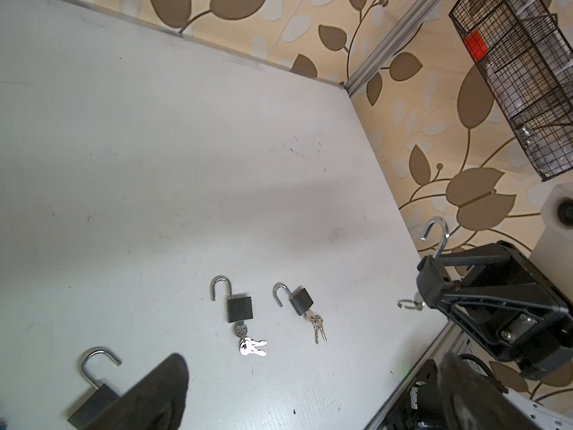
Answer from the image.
To make the silver key at (x=249, y=346) bump the padlock at (x=104, y=396) by a sideways shove, should the shove go rightward or leftward, as the camera sees it?
[A] rightward
[B] leftward

B

If the camera were centred on the silver key at (x=249, y=346) and should pan to centre the padlock at (x=104, y=396), which pan direction would be an error, left or right?
[A] left
[B] right

B

